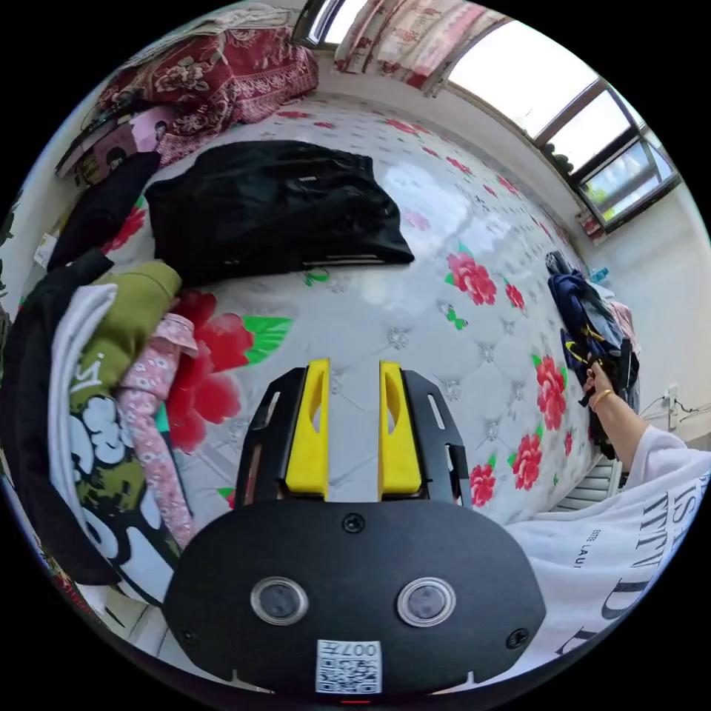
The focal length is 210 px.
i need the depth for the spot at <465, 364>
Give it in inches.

Estimated at 12.1 in.

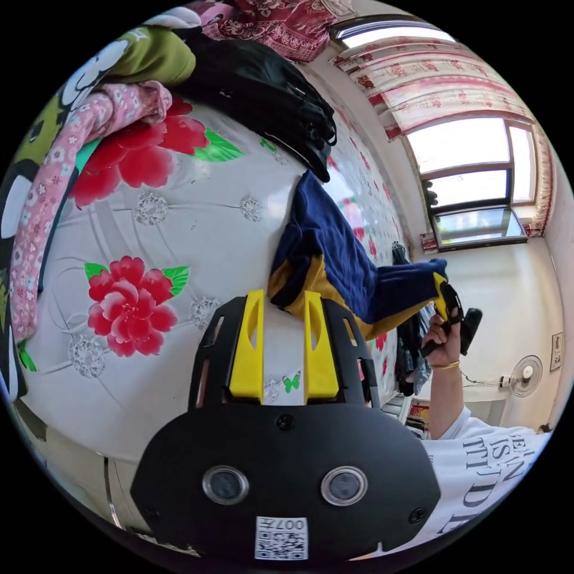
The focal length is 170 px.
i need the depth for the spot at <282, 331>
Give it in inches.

Estimated at 8.0 in.

